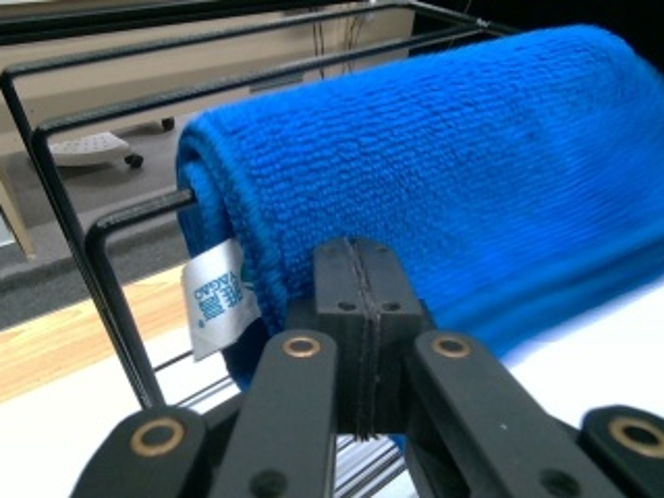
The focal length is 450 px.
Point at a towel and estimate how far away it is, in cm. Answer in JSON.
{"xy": [486, 177], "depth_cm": 13.3}
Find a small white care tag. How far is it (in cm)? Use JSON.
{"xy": [216, 297], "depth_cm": 9.4}
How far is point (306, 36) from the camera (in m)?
1.487
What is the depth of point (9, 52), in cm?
106.0
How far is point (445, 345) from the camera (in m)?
0.069
